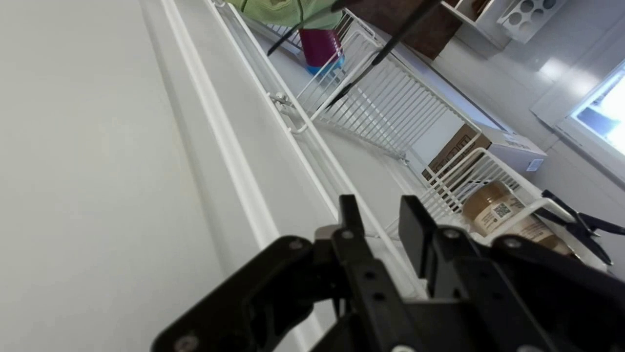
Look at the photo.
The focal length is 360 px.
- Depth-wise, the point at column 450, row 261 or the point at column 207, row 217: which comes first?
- The point at column 450, row 261.
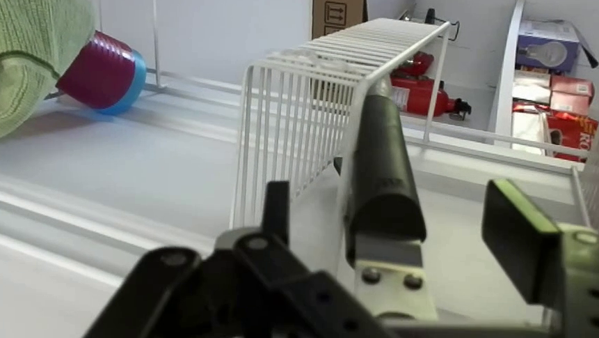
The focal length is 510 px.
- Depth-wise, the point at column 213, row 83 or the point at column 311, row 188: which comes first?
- The point at column 311, row 188.
